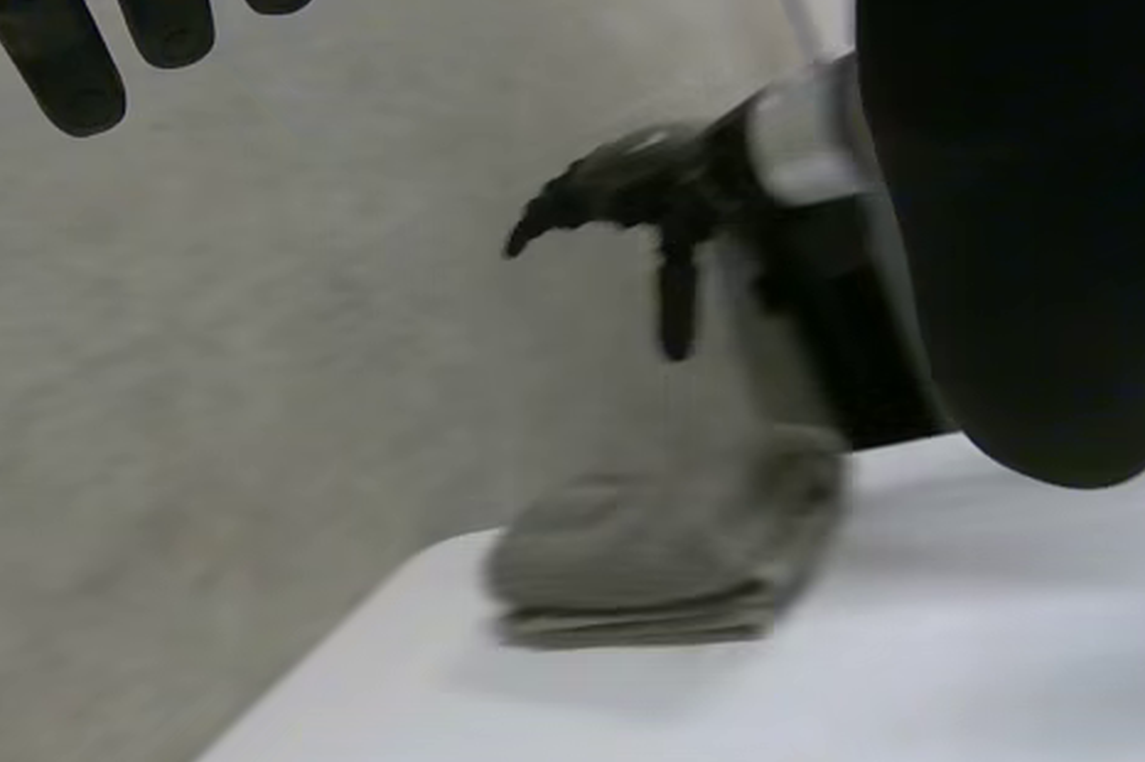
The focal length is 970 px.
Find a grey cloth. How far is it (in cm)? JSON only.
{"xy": [696, 554], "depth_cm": 52.2}
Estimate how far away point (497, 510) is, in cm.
107.4
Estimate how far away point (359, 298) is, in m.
0.995
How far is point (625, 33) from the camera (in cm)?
166.3
